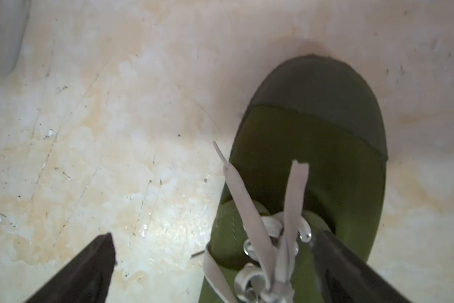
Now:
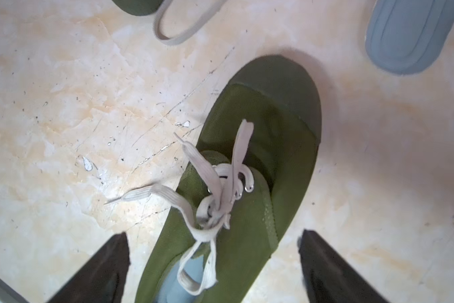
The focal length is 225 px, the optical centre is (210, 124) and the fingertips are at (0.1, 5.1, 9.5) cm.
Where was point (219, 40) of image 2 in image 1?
[40, 43]
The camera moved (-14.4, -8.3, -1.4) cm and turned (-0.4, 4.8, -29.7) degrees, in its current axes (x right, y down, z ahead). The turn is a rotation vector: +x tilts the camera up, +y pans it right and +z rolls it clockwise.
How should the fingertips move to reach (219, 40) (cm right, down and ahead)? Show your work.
In image 1: (40, 43)
Lens distortion: small
Without the rotation = (40, 43) rotated by (0.4, -4.8, 29.7) degrees = (77, -47)
Parallax in x = 77 - 219 = -142 px
Pixels from centre = 77 - 210 = -133 px
Depth = (focal length × move right - pixels from centre × move ahead) / parallax = (225 × (-14.4) - (-133) × (-1.4)) / (-142) = (-3240 - 186.2) / (-142) = -3426.2 / (-142) = 24.1 cm
Right of the camera ≈ 0.9 cm
Down from the camera ≈ -8.4 cm
Offset = (right, down, depth) - fingertips = (0.9, -8.4, 24.1) - (0.1, 5.1, 9.5) = (0.8, -13.5, 14.6) cm
If I closed now, would that point be between the fingertips? no
